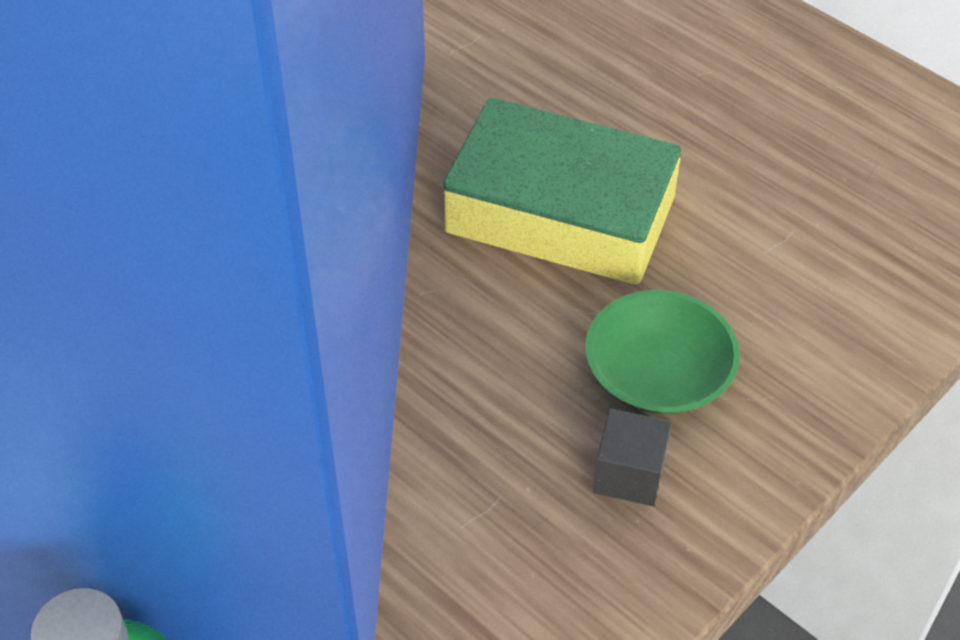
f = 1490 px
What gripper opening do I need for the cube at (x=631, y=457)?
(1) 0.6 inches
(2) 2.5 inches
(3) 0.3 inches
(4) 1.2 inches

4

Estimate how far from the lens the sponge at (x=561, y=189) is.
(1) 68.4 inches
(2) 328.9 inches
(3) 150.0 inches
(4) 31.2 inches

4

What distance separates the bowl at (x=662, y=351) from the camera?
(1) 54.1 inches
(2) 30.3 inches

2

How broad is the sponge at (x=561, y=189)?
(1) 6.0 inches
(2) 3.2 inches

2

